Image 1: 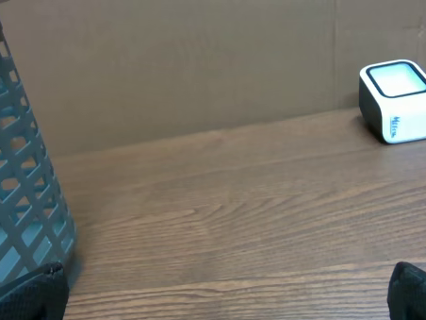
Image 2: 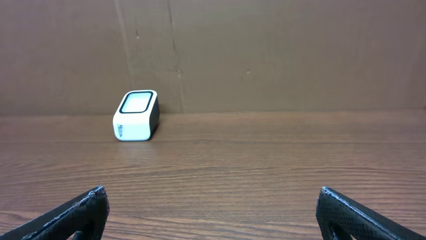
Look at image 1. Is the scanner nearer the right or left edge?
right
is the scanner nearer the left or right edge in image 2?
left
